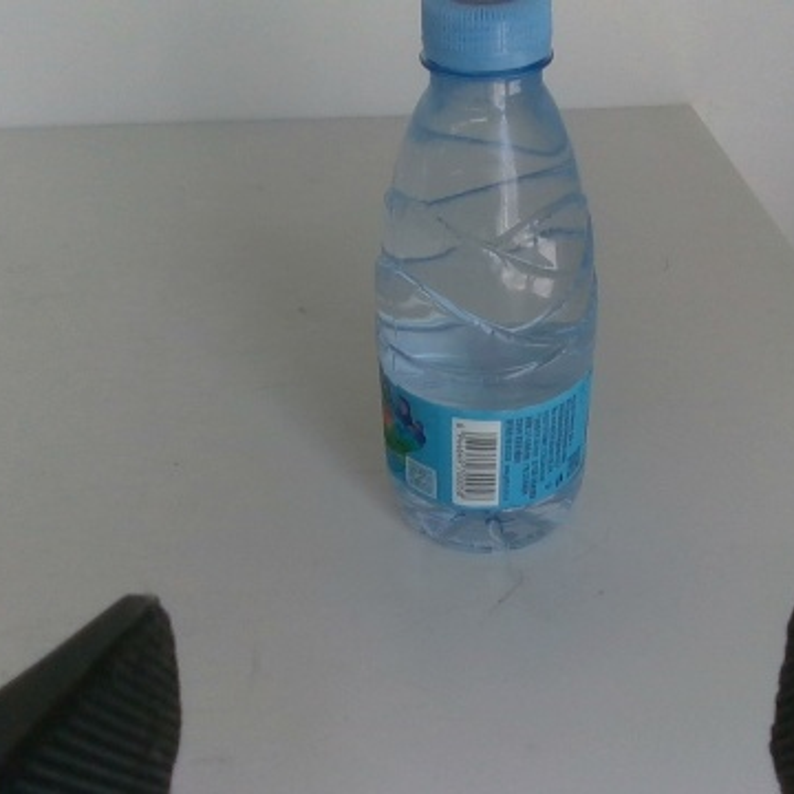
Input: Distance from the end of the fingers to the bottle at column 486, row 276, please.
Output: That's about 155 millimetres.
Input: What left-right and up-down translation of the end effector aligns it with the blue cap at column 510, row 36, leaving depth alone?
Output: 11 millimetres to the right and 69 millimetres up in the gripper's frame.
Input: Measure the gap from the fingertips to the label at column 477, row 459.
Output: Approximately 171 millimetres.
